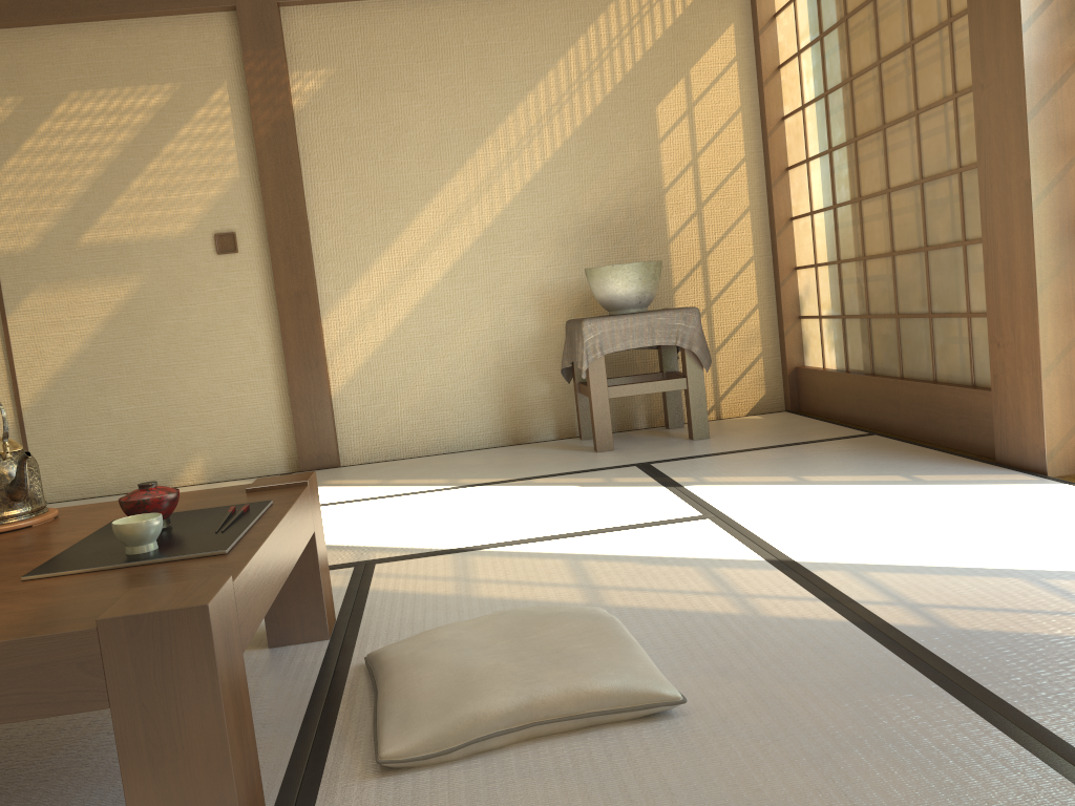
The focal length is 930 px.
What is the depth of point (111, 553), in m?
1.587
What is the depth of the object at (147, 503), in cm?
163.1
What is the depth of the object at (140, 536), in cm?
146.7
